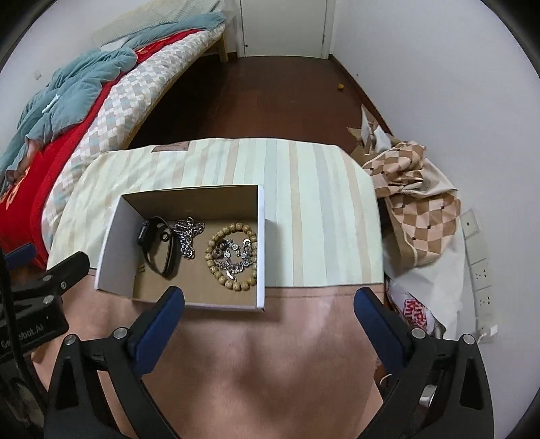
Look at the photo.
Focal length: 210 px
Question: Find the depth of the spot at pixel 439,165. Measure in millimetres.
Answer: Maybe 587 millimetres.

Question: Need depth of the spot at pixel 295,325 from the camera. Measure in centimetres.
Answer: The spot at pixel 295,325 sits about 21.1 centimetres away.

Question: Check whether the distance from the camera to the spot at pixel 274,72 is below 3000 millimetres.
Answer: yes

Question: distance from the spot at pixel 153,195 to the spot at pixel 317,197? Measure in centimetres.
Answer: 21.1 centimetres or so.

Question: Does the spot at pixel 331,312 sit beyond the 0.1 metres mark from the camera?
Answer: yes

